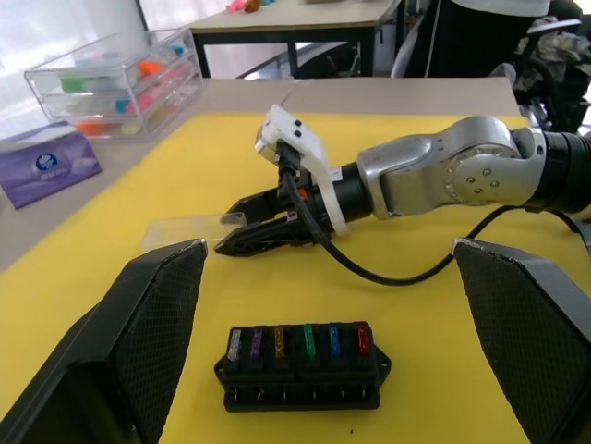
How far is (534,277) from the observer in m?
0.071

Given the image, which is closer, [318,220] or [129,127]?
[318,220]

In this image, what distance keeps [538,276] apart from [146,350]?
7.6 cm

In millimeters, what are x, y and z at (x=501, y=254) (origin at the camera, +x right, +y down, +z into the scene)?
(46, 8, 81)

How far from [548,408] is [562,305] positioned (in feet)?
0.060

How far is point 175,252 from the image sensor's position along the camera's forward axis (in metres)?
0.086

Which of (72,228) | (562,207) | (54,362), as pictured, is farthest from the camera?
(72,228)

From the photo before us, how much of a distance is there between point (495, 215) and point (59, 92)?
2.049ft

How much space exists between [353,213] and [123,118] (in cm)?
44.6

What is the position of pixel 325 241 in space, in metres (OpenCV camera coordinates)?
(0.021, 0.015, 0.257)

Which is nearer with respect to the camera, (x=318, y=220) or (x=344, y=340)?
(x=344, y=340)

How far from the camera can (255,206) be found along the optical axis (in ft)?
1.146

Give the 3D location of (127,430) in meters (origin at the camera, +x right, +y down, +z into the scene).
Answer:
(-0.029, 0.036, 0.061)

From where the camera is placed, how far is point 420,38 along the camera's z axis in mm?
1074

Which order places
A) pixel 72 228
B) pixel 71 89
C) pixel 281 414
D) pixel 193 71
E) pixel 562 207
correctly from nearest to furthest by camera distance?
pixel 281 414 → pixel 562 207 → pixel 72 228 → pixel 71 89 → pixel 193 71

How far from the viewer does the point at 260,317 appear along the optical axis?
0.272 metres

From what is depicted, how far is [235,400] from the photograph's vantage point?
217mm

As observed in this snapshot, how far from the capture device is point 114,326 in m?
0.061

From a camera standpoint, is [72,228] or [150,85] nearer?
[72,228]

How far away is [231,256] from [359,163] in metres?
0.140

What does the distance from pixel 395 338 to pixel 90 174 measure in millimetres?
464

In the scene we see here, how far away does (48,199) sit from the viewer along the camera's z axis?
18.65 inches

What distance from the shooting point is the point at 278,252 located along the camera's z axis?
32.9 centimetres
